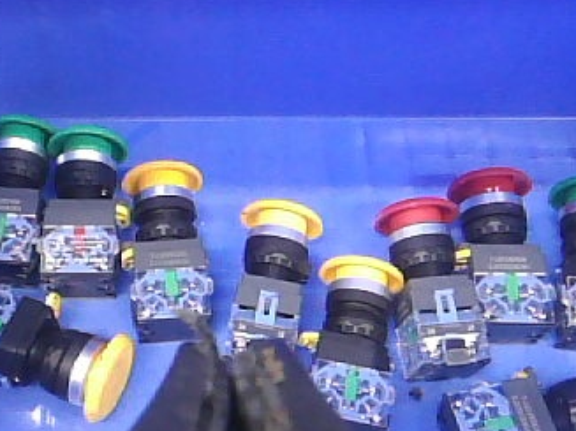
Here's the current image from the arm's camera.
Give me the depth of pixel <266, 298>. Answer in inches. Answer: I'd say 14.4 in.
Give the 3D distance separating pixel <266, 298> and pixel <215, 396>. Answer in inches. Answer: Roughly 10.4 in in a straight line.
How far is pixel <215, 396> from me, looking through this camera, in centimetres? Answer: Maybe 10.4 cm.
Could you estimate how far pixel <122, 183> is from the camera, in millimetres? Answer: The depth is 418 mm.
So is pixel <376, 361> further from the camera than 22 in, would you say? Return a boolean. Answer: false
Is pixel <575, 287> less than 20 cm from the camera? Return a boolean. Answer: false
